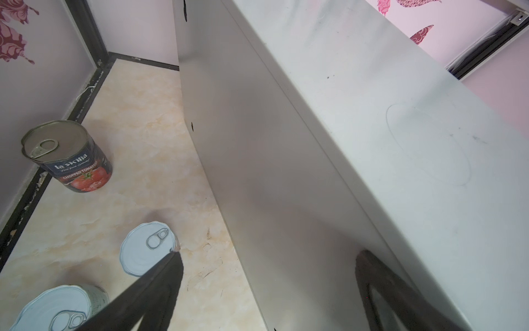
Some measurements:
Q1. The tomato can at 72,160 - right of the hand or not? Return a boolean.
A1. False

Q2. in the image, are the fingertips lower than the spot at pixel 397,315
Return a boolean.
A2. False.

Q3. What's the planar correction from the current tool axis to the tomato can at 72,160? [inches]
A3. 11.6 in to the left; 1.7 in down.

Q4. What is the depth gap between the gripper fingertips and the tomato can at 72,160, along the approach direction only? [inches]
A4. 7.5 in.

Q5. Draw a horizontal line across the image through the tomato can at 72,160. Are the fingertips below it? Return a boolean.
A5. True.

